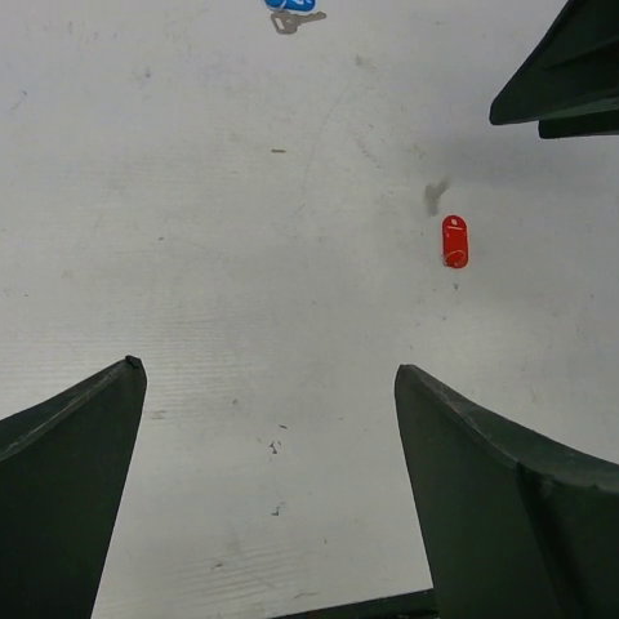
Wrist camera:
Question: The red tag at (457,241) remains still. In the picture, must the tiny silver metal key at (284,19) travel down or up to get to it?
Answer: down

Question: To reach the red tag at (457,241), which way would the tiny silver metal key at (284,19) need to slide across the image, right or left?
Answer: right

